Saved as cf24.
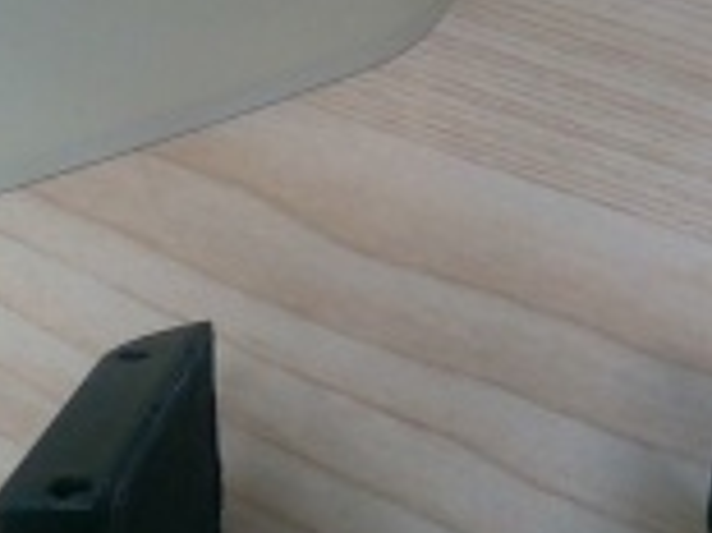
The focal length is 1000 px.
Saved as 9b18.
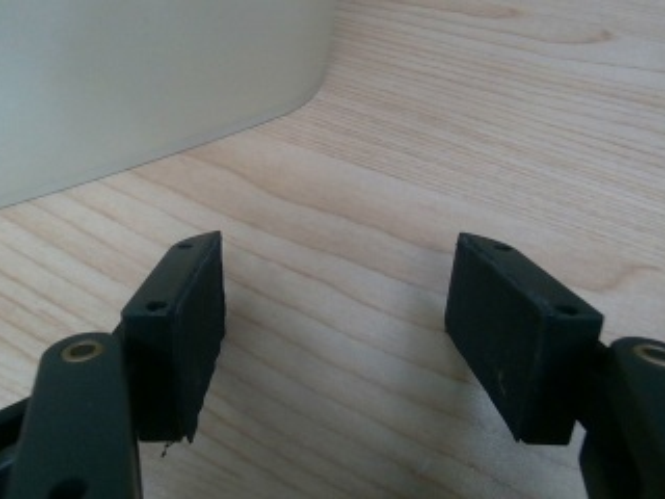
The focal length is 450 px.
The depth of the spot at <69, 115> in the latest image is 10.6 cm.
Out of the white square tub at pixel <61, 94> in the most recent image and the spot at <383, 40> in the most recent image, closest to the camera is the white square tub at pixel <61, 94> in the most recent image.
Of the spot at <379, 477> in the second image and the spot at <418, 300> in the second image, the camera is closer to the spot at <379, 477> in the second image.
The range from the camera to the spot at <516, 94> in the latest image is 15.3 cm.
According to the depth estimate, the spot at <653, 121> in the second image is 15.0 cm from the camera.
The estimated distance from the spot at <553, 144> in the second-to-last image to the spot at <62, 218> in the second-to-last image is 6.7 cm.
